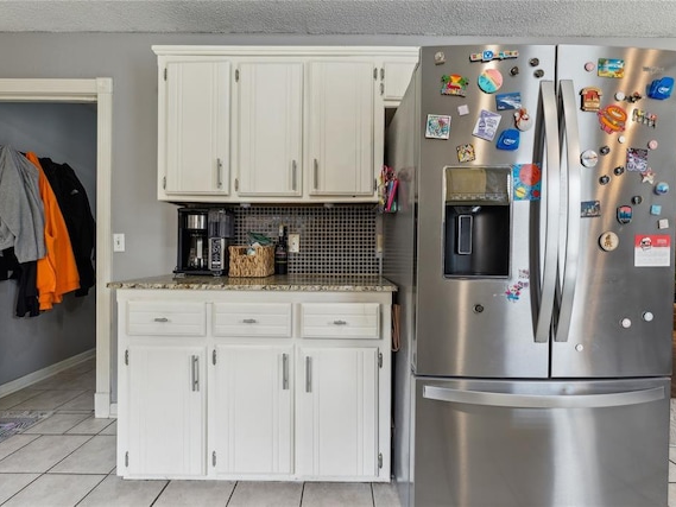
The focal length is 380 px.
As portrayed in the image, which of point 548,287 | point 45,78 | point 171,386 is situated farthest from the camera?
point 45,78

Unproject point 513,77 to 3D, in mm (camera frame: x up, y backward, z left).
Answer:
(619, -1347, -619)

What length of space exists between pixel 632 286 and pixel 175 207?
2.48 m

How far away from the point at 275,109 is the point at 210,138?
1.30 ft

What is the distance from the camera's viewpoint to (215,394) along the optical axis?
1745 mm

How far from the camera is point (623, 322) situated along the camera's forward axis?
53.7 inches

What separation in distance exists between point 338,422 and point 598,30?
2.86m

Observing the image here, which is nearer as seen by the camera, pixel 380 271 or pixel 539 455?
pixel 539 455

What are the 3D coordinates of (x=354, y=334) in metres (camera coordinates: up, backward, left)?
(-0.36, -1.73, -0.07)

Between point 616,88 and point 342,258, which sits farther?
point 342,258

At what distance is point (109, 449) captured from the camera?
213 centimetres

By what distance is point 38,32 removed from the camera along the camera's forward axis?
255 centimetres

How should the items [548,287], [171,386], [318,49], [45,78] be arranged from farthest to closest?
[45,78] → [318,49] → [171,386] → [548,287]

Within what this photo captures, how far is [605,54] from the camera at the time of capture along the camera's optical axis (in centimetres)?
134

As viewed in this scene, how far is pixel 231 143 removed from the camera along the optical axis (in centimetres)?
217

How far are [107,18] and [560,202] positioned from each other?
277 cm

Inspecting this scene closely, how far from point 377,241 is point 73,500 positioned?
2.01 m

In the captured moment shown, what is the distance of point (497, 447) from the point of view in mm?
1404

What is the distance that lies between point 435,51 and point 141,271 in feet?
7.20

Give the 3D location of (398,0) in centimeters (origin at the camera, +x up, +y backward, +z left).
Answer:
(145, -219, -35)

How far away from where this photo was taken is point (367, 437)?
68.5 inches

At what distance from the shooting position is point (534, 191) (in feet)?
4.41

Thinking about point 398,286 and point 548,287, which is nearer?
point 548,287
